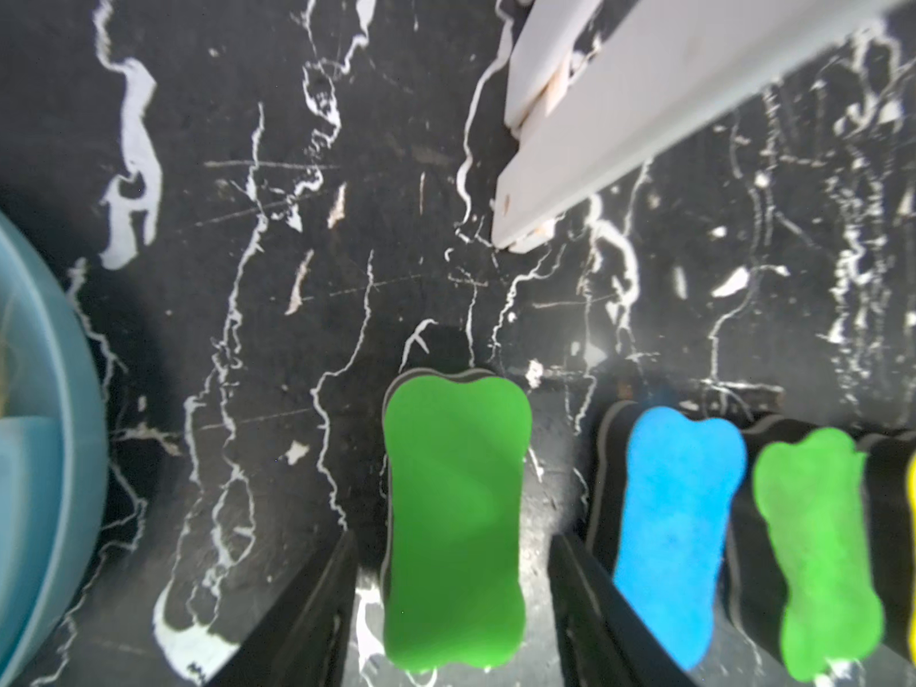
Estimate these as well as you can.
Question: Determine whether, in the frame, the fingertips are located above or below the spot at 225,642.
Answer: In the frame, the fingertips are above the spot at 225,642.

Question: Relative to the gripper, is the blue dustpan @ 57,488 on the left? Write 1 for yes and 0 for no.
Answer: 1

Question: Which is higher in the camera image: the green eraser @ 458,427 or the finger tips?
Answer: The green eraser @ 458,427 is higher in the camera image.

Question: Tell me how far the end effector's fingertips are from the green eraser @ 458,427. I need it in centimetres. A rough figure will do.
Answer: My estimate: 3 centimetres.

